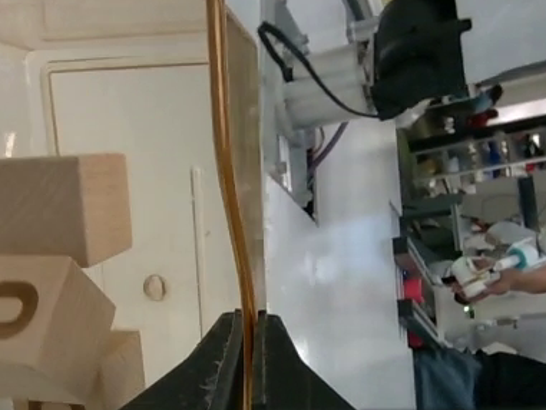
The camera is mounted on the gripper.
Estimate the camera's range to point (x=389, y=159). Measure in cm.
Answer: 107.1
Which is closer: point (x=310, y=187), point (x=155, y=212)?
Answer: point (x=155, y=212)
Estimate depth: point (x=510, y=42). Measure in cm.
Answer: 43.9
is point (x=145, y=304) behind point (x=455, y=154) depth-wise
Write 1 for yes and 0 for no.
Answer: 0
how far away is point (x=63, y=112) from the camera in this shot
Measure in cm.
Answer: 17.2
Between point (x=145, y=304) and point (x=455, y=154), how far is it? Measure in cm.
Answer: 380.7
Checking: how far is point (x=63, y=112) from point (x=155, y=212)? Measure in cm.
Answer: 4.1
